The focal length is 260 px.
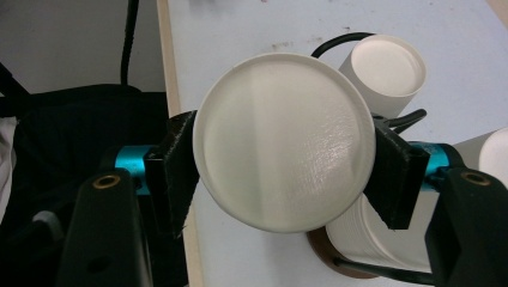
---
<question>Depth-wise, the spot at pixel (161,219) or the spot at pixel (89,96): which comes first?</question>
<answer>spot at pixel (161,219)</answer>
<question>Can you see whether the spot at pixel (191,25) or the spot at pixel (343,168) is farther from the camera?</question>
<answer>spot at pixel (191,25)</answer>
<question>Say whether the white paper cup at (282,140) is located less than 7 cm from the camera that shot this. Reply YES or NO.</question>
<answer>NO</answer>
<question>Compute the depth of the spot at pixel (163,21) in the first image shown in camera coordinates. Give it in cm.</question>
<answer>38.7</answer>
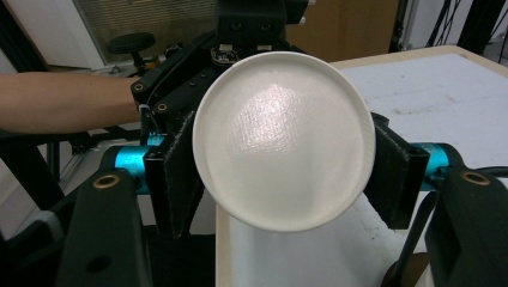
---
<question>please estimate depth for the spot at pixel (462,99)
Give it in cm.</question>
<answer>42.4</answer>
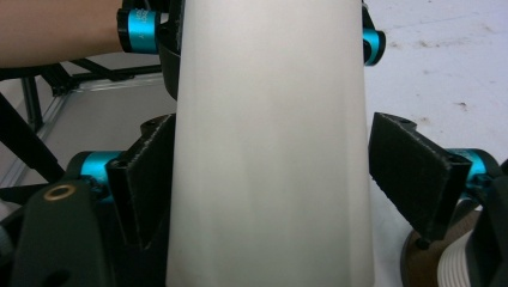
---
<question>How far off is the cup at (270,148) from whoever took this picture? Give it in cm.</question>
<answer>7.2</answer>
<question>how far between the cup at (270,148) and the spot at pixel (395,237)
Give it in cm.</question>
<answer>18.1</answer>
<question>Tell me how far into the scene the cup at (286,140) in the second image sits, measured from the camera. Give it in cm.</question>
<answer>8.9</answer>
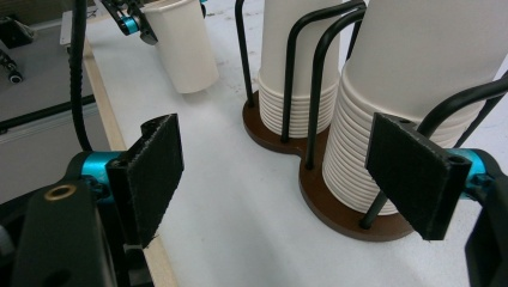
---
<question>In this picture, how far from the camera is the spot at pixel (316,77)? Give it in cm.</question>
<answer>16.0</answer>
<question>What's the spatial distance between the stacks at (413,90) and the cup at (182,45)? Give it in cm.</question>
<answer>21.5</answer>
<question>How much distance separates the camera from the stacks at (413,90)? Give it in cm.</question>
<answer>11.9</answer>
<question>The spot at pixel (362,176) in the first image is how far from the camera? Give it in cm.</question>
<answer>8.8</answer>
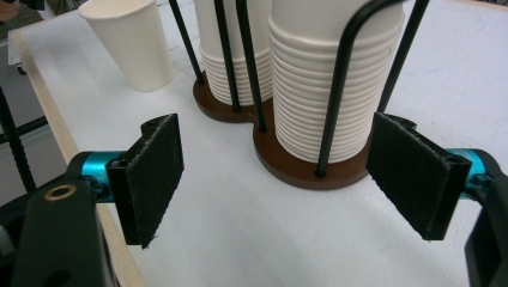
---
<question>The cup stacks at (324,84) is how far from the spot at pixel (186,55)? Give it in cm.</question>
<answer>26.0</answer>
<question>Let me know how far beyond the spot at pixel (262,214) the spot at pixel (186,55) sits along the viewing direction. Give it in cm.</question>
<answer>16.5</answer>
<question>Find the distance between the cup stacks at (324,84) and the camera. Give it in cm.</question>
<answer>14.3</answer>
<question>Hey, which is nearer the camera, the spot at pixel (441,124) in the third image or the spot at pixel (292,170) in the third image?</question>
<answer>spot at pixel (292,170) in the third image</answer>
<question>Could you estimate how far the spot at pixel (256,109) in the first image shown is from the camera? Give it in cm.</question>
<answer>9.6</answer>
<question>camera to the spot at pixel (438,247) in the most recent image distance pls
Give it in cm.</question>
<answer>15.9</answer>
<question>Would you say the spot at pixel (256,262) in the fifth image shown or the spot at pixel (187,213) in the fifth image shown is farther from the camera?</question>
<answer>spot at pixel (187,213) in the fifth image shown</answer>
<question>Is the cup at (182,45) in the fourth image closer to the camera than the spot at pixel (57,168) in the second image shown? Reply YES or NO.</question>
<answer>YES</answer>
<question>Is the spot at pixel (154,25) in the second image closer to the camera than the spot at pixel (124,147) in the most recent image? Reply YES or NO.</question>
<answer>NO</answer>
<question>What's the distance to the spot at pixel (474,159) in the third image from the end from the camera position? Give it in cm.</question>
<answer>7.9</answer>
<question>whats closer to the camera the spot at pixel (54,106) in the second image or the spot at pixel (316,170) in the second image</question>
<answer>spot at pixel (316,170) in the second image</answer>
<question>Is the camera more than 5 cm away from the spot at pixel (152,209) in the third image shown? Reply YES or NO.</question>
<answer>YES</answer>
